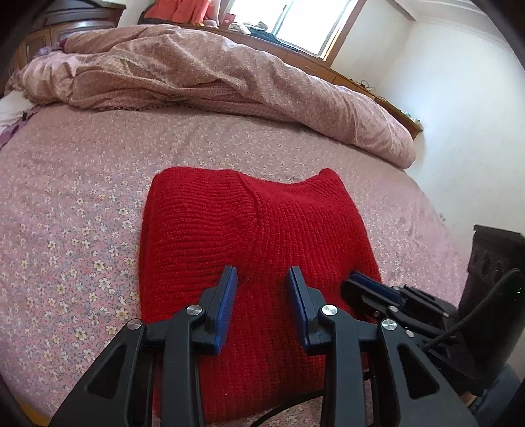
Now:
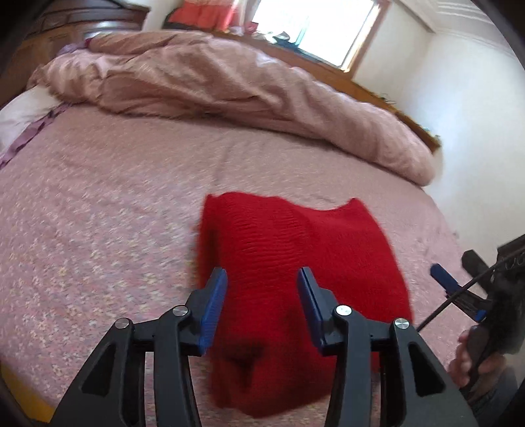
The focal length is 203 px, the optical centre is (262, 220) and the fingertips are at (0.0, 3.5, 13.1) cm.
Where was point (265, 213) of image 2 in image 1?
[207, 188]
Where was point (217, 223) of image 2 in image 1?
[152, 203]
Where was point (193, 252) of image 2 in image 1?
[140, 237]
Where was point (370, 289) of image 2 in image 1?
[336, 269]
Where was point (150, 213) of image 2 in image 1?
[105, 200]
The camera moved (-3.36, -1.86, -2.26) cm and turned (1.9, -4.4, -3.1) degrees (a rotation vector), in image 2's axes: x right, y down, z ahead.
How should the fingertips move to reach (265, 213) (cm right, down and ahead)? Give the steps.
Match in image 1: (207, 188)
Lens distortion: small
Corrected for the turn = (207, 188) rotated by (-1.9, 4.4, 3.1) degrees = (225, 193)
Parallax in x = 225 - 265 = -40 px
Pixels from centre = 225 - 262 = -37 px
Depth = (focal length * move right - pixels from centre * move ahead) / parallax = (203 * (-3.36) - (-37) * (-2.26)) / (-40) = (-682.08 - 83.62) / (-40) = -765.7 / (-40) = 19.1 cm
Right of the camera = (x - centre x) * depth / focal length = (265 - 262) * 19.1 / 203 = 0.3 cm
Down from the camera = (y - centre y) * depth / focal length = (213 - 220) * 19.1 / 203 = -0.7 cm
From the fingertips = (right, down, depth) - fingertips = (0.3, -0.7, 19.1) - (0.0, 3.5, 13.1) = (0.3, -4.2, 6.0) cm
If I closed now, would that point be between the fingertips? no
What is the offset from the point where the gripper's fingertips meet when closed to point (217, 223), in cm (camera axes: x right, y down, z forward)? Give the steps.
Match in image 1: (152, 203)
Lens distortion: too large to triangulate
Estimated depth ~ 17.7 cm
Right of the camera = (x - centre x) * depth / focal length = (217 - 262) * 17.7 / 203 = -3.9 cm
Down from the camera = (y - centre y) * depth / focal length = (223 - 220) * 17.7 / 203 = 0.3 cm
From the fingertips = (right, down, depth) - fingertips = (-3.9, 0.3, 17.7) - (0.0, 3.5, 13.1) = (-3.9, -3.2, 4.6) cm
If I closed now, would that point be between the fingertips? no
